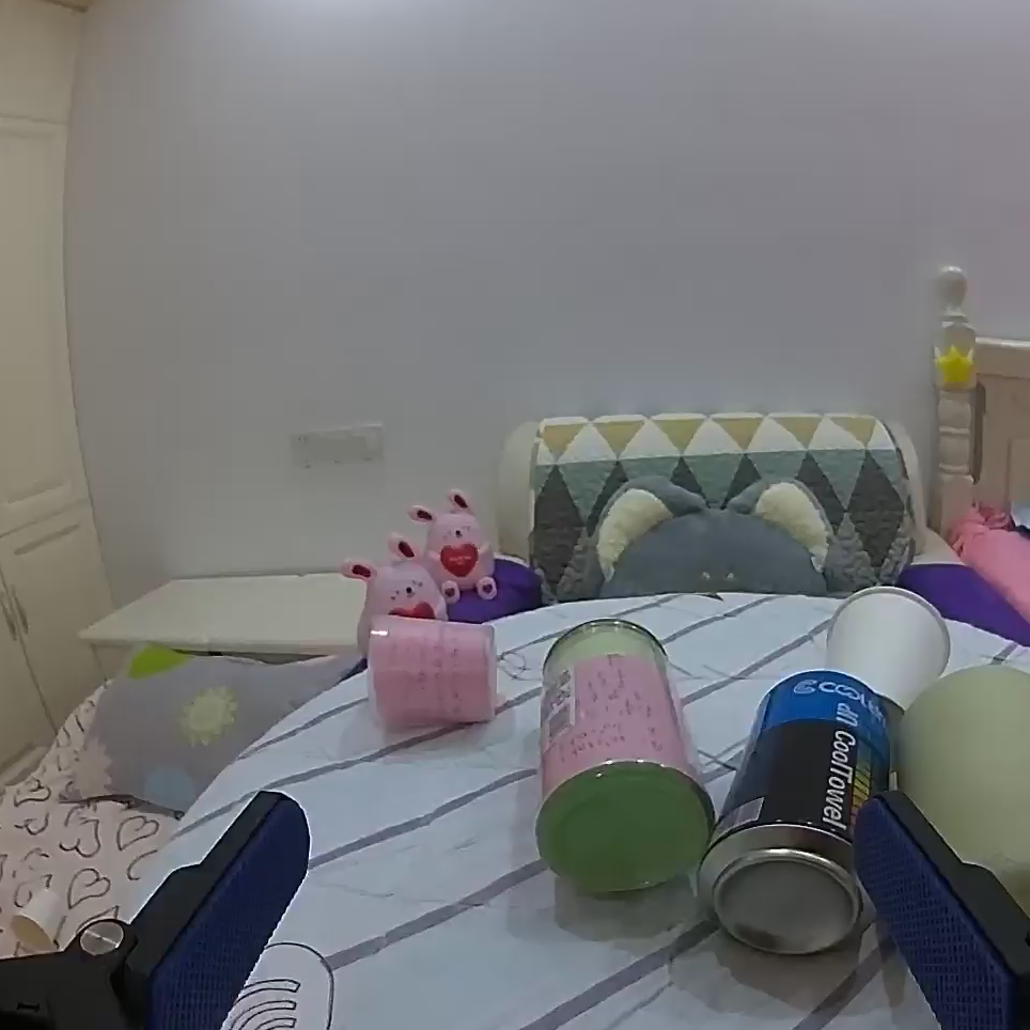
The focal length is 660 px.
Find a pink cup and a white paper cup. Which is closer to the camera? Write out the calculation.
Pink cup: at (433, 671), depth ≈ 35.0 cm
White paper cup: at (890, 638), depth ≈ 30.7 cm
Comparison: 30.7 < 35.0
Answer: white paper cup
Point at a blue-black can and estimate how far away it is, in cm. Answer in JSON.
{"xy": [778, 879], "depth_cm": 19.2}
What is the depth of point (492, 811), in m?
0.296
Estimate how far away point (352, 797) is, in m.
0.308
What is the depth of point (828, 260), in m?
1.054
